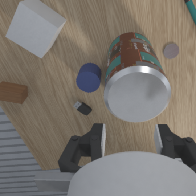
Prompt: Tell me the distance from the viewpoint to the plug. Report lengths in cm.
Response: 33.3 cm

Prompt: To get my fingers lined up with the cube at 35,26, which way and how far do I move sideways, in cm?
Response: left by 10.8 cm

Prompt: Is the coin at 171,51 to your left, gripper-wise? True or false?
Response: false

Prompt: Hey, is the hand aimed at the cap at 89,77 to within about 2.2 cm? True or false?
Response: false

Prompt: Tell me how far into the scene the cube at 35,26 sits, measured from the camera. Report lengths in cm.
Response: 22.1 cm

